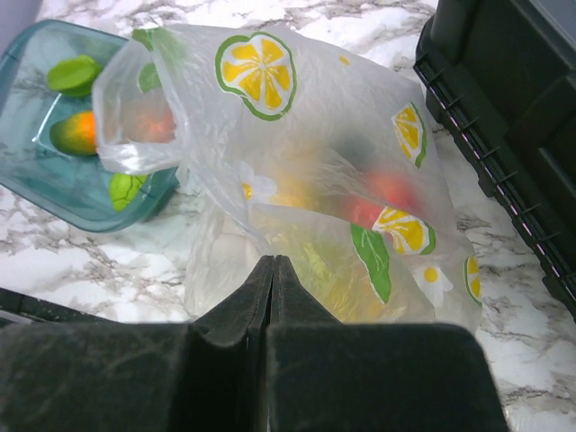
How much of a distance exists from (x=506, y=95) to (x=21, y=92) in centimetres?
69.5

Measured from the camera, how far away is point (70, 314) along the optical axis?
0.507 metres

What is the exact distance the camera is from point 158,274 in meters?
0.481

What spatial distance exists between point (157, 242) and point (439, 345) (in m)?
0.502

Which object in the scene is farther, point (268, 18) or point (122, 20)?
point (122, 20)

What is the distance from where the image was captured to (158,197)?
435 mm

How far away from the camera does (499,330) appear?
362 millimetres

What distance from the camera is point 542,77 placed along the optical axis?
0.223m

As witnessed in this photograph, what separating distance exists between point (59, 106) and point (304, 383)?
72.4cm

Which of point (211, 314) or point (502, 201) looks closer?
point (211, 314)

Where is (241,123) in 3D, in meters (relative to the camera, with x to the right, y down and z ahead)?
(-0.028, -0.053, 0.199)

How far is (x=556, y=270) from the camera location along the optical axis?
26.8 cm

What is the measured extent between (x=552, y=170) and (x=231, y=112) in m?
0.223

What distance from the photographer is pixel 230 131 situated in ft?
0.634

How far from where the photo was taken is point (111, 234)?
1.694ft

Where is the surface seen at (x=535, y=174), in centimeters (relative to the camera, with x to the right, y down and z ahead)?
(18.5, -3.3, 26.3)

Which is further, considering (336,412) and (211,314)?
(211,314)

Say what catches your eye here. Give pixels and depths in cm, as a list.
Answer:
- teal tray (37, 171): 58.3 cm
- plastic bag (306, 135): 23.1 cm
